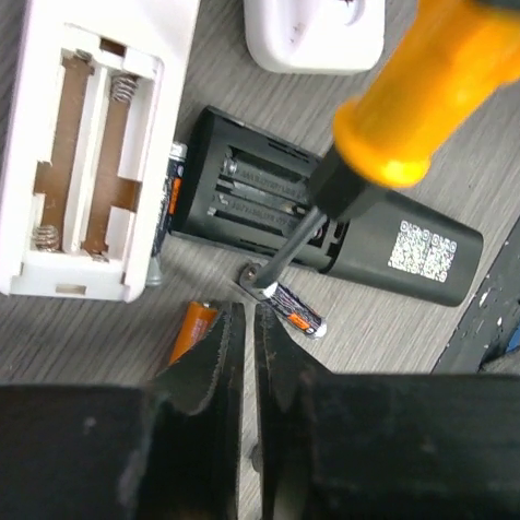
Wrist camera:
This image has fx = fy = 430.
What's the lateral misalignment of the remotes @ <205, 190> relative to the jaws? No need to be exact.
Left: 1 centimeter.
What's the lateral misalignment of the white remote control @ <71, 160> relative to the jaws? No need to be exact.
Left: 4 centimeters.
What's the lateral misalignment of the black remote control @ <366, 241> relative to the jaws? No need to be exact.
Right: 4 centimeters.
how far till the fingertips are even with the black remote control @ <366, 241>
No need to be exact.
3 centimeters.
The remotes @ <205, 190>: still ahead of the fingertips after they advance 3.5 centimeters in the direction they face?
No.
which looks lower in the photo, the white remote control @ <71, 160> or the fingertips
In the photo, the fingertips appear lower than the white remote control @ <71, 160>.
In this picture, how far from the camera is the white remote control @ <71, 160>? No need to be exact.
10 centimeters.
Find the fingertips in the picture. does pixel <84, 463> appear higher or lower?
In the picture, pixel <84, 463> appears lower than the fingertips.
